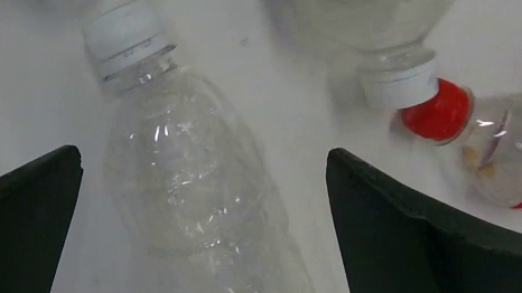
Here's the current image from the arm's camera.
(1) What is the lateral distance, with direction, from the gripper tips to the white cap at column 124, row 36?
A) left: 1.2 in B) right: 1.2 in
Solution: A
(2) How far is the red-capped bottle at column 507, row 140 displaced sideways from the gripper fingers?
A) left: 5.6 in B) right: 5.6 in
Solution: B
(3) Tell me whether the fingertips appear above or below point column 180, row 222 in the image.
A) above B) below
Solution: A
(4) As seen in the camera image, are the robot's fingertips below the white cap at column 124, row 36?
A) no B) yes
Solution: B
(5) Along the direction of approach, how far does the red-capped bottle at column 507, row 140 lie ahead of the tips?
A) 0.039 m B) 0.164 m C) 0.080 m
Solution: A
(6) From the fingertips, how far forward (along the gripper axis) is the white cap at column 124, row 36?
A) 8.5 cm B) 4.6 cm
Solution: B
